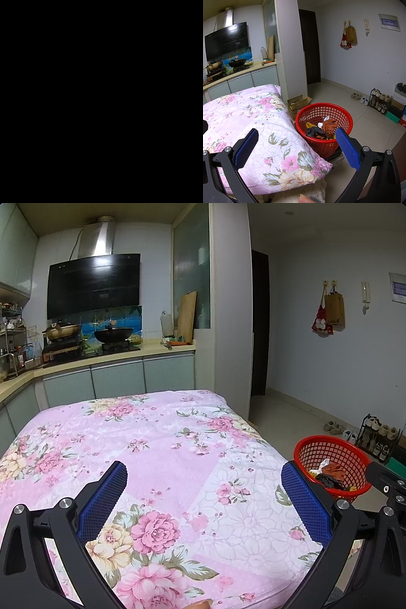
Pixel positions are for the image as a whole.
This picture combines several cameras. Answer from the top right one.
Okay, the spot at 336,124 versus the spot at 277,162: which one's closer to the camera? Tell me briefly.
The spot at 277,162.
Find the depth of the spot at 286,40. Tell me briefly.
97 centimeters, roughly.
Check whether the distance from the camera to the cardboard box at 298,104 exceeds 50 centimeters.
Yep
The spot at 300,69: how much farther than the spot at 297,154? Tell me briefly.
Something like 103 centimeters.
